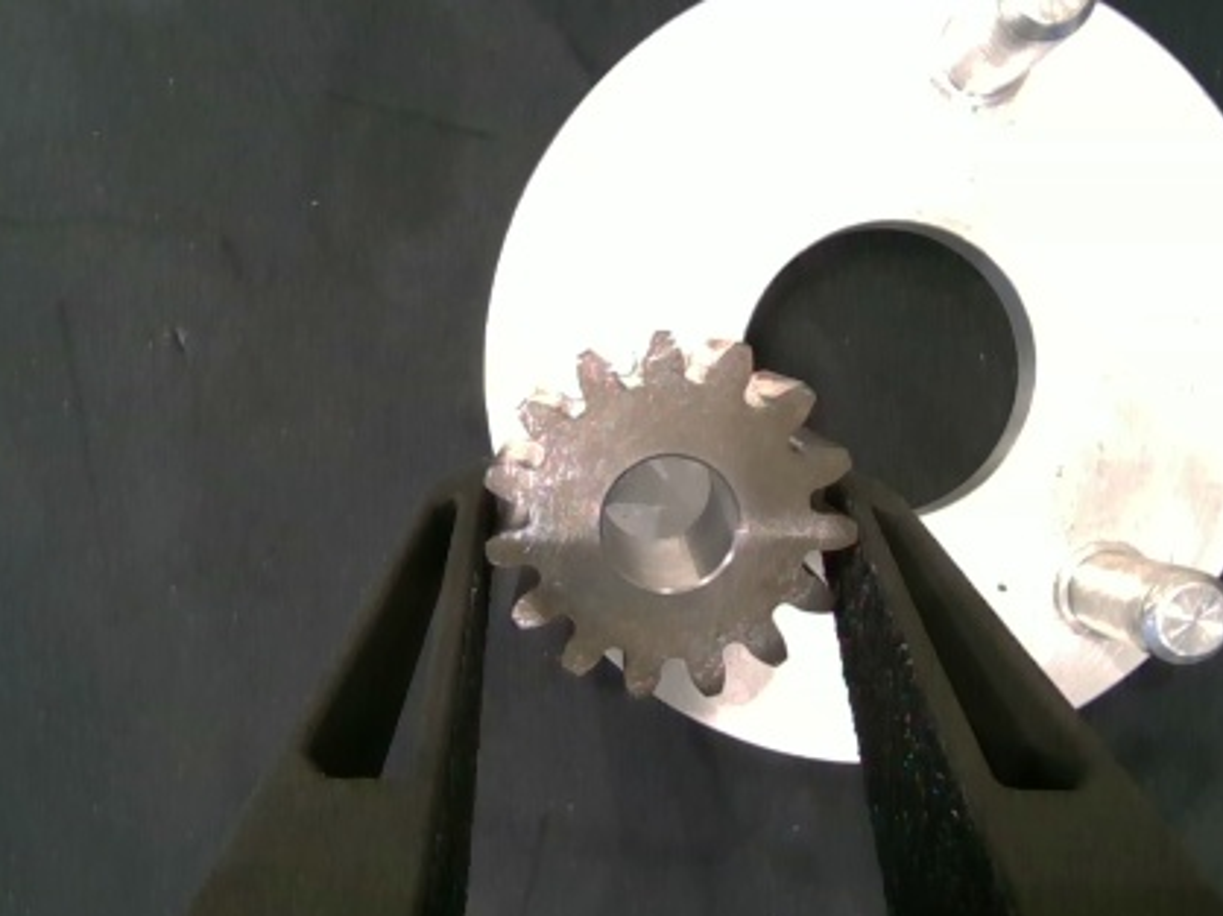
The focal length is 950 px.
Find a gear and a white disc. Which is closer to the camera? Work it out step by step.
Gear: at (697, 542), depth ~ 11.2 cm
White disc: at (768, 133), depth ~ 15.5 cm
Compare the depths: 11.2 < 15.5
Closer to the camera: gear
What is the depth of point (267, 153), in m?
0.163
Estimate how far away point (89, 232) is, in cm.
16.5
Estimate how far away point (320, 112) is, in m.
0.162
